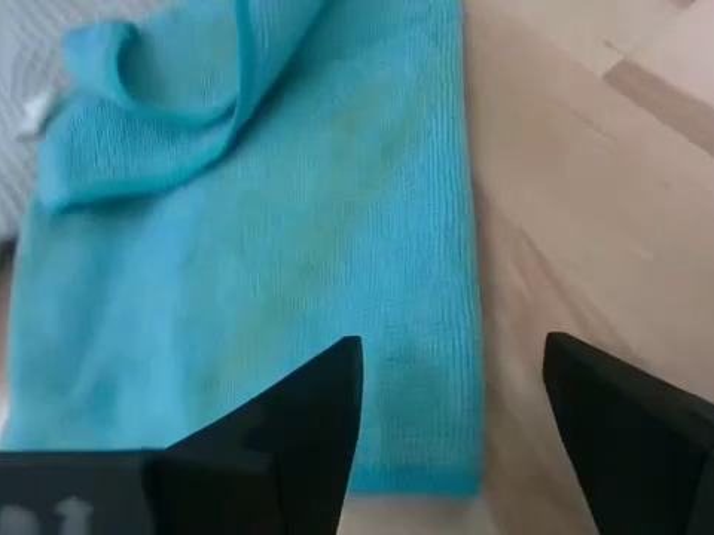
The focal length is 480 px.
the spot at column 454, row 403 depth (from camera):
11 cm
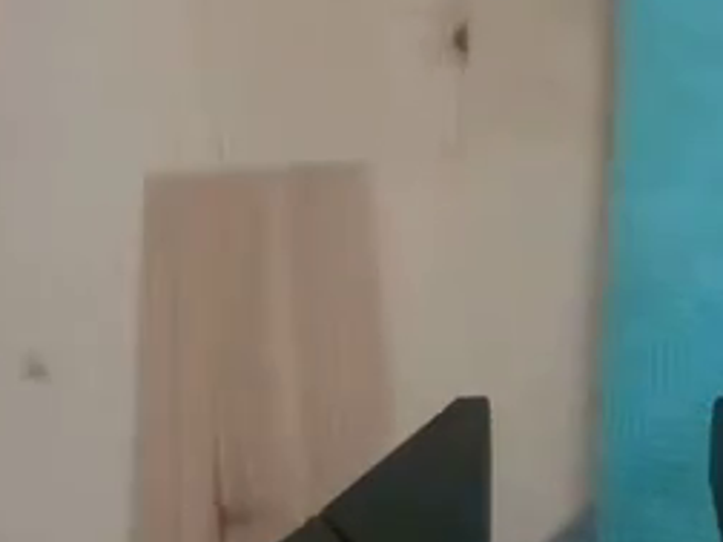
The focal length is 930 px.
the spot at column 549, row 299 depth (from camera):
15 cm
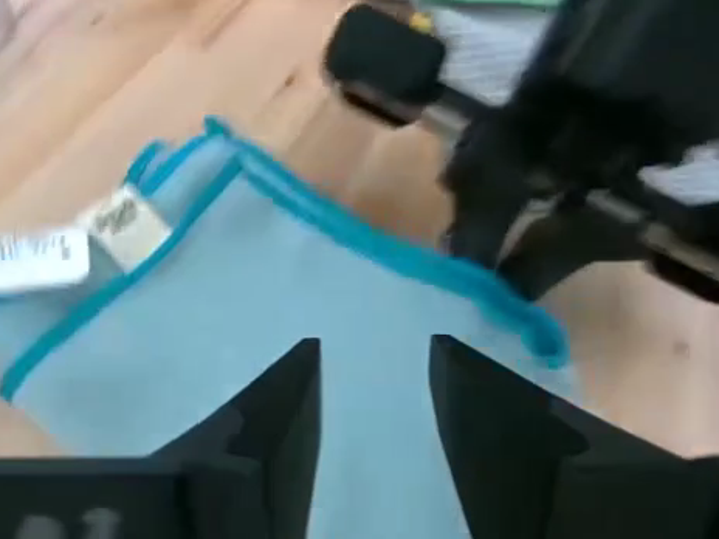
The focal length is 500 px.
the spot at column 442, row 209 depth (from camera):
24 cm
